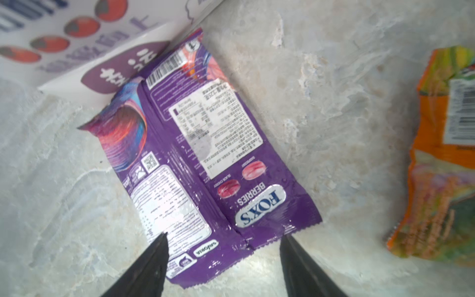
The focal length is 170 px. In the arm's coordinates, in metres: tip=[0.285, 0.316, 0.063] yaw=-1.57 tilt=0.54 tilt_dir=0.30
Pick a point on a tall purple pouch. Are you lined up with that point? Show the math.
Tall purple pouch: at (213, 189)
Spot straight below the gripper: (236, 220)
Gap right in the image ~ -0.018 m
Gap up in the image ~ 0.023 m
Image right, in the arm's axes = (cos(yaw), sin(yaw)) = (cos(-1.57), sin(-1.57)) = (0.001, -1.000)
Image up, in the arm's axes = (-sin(yaw), cos(yaw)) = (1.000, 0.001)
Move = gap right * image right + gap up * image up = -0.018 * (0.001, -1.000) + 0.023 * (1.000, 0.001) = (0.023, 0.018) m
New position = tip + move = (0.285, 0.316) + (0.023, 0.018) = (0.308, 0.334) m
Distance to move = sqrt(0.023**2 + 0.018**2) = 0.029 m
Lined up (within 0.02 m)? 0.029 >= 0.02, so no
